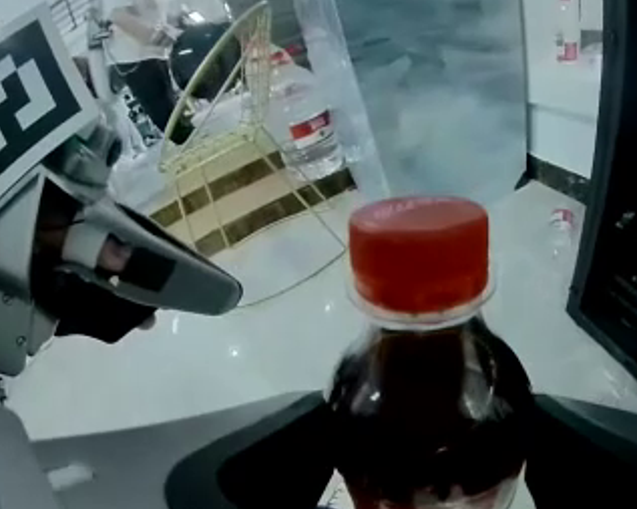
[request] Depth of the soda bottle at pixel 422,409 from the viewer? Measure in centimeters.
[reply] 6.5 centimeters
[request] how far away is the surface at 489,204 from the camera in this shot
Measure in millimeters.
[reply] 825 millimeters
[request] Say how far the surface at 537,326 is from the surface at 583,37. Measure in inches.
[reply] 31.9 inches
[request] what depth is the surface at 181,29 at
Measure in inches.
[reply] 67.6 inches
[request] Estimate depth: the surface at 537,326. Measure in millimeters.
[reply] 492 millimeters
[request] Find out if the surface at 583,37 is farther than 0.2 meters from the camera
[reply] Yes
